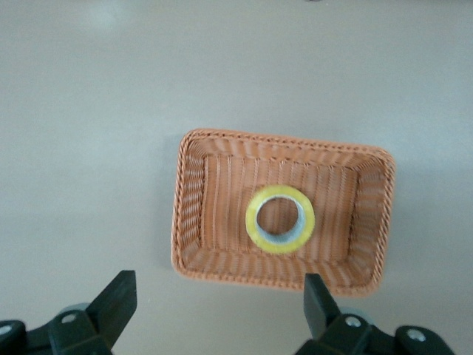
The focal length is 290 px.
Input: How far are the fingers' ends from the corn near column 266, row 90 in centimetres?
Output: I'd need a view that shows the corn, and this one doesn't.
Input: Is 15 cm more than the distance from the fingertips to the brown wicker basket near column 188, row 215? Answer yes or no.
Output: no
